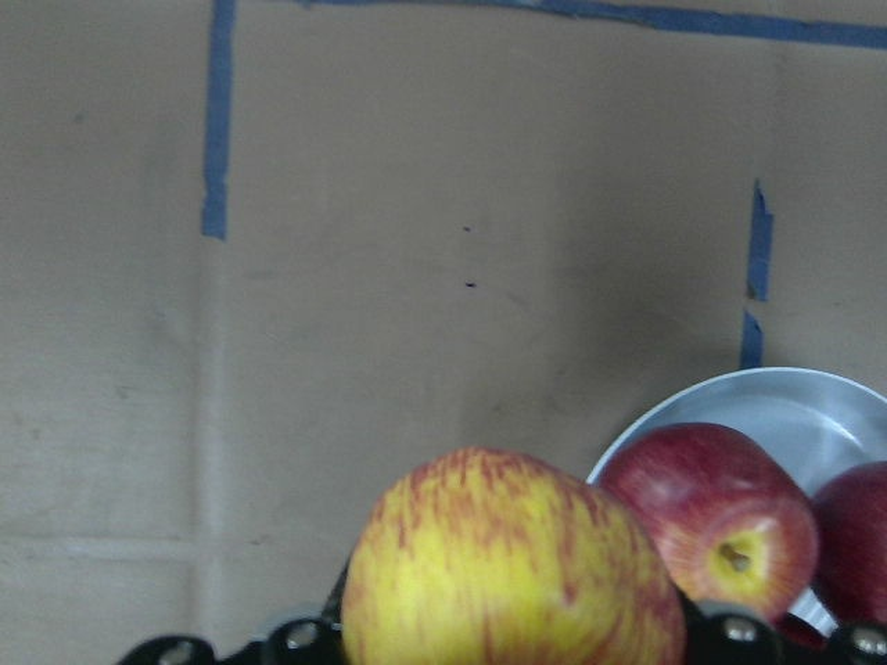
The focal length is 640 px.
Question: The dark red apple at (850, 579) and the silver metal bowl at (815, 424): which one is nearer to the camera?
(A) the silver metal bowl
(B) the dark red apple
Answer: (B)

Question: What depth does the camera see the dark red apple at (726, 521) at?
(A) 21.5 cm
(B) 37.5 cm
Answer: (A)

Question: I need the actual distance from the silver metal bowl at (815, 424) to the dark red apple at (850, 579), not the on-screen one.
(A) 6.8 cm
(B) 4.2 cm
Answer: (A)

